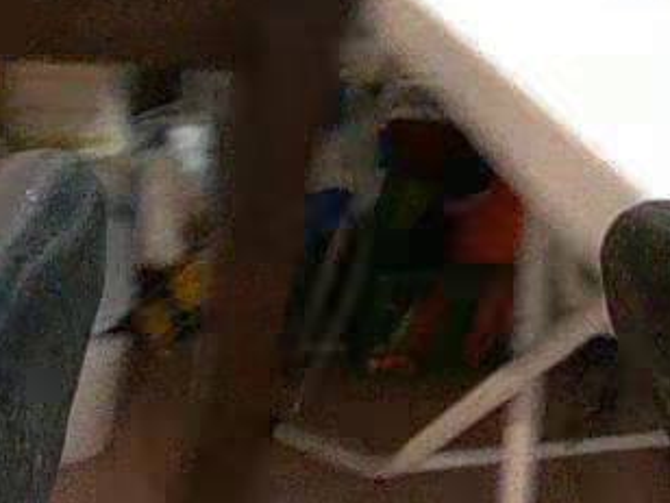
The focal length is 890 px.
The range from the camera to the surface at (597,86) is 426mm.
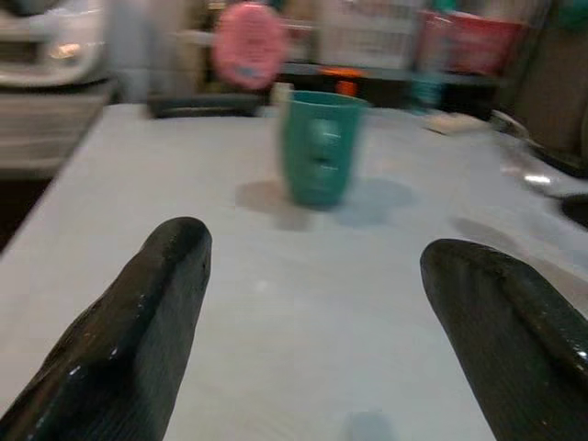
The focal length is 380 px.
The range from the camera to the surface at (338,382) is 181mm.
